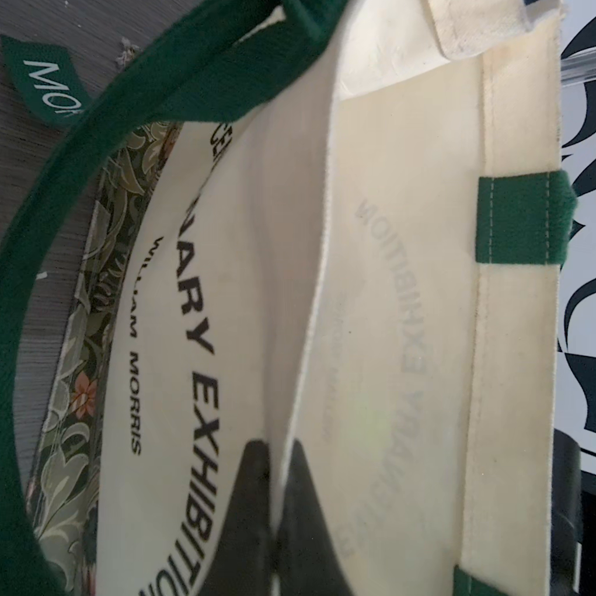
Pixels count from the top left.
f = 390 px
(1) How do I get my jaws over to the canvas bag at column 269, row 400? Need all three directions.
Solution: To get to the canvas bag at column 269, row 400: 0.2 cm right, 2.1 cm up and 0.0 cm forward.
